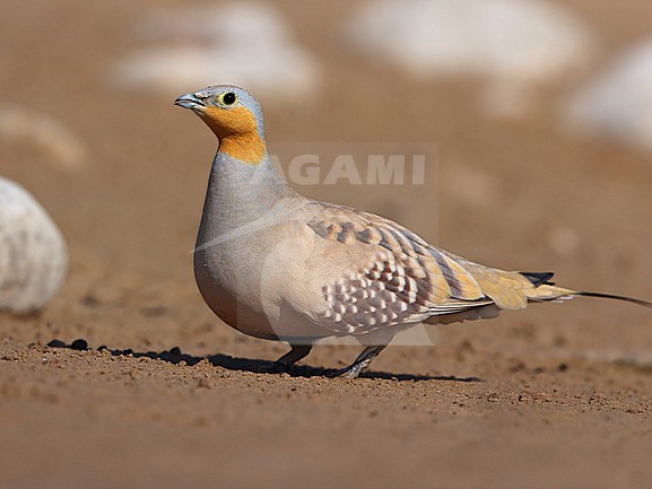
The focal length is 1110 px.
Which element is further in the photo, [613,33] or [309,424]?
[613,33]

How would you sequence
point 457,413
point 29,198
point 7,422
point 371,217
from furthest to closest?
point 29,198 → point 371,217 → point 457,413 → point 7,422

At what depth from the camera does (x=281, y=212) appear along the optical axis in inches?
252

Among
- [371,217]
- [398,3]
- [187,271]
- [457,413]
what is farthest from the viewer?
[398,3]

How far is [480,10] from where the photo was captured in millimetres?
21158

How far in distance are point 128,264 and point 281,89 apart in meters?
7.25

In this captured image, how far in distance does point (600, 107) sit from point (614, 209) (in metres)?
3.26

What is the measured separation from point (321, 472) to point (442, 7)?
1777 cm

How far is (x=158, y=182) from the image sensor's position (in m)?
15.0

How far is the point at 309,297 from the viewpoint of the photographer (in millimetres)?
6113

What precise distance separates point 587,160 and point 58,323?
36.9 feet

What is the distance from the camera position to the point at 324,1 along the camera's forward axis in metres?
25.6

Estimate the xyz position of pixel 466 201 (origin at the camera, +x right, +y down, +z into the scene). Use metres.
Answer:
(1.94, -0.60, 15.45)

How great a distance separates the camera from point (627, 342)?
10.1 metres

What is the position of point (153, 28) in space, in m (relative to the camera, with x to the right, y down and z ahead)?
(-3.18, -3.97, 20.45)

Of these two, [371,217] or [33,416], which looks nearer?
[33,416]

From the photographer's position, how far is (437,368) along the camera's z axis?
27.3 ft

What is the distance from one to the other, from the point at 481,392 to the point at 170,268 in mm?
5853

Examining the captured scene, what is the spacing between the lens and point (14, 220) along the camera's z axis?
851 cm

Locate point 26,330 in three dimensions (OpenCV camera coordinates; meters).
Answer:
(-2.23, 0.64, 8.28)

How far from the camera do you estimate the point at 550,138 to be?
1859 cm

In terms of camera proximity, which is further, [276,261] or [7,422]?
[276,261]

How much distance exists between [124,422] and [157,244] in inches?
317
